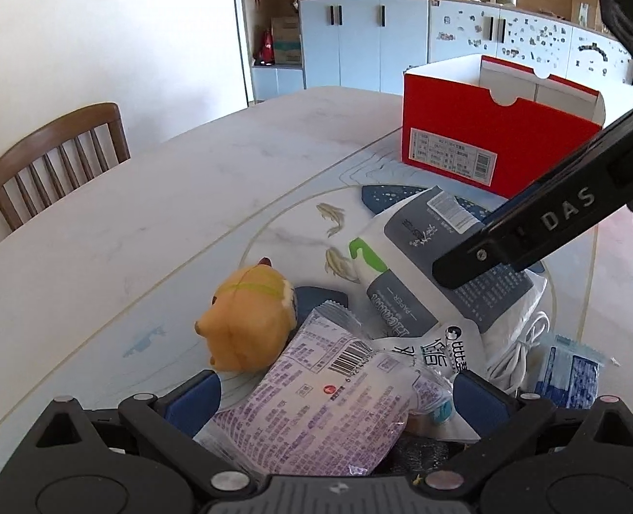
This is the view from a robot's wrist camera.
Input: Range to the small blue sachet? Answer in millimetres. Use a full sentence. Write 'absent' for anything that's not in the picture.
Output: The small blue sachet appears at a camera distance of 165 millimetres.
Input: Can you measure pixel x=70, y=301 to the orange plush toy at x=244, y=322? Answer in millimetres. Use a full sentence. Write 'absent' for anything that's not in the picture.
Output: The actual distance between pixel x=70, y=301 and the orange plush toy at x=244, y=322 is close to 206 millimetres.
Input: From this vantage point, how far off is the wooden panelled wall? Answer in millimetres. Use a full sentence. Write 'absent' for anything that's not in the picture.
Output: absent
